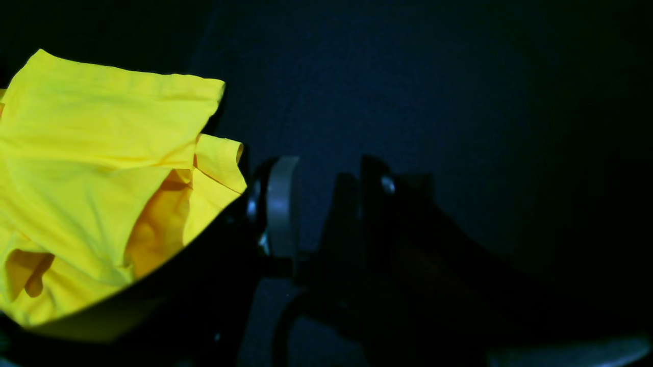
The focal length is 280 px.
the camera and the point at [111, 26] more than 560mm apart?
No.

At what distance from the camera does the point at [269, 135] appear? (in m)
0.193m.

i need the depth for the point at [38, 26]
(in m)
0.233m.

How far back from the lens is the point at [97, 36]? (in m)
0.228m.

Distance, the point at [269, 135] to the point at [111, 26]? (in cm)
17.3cm.

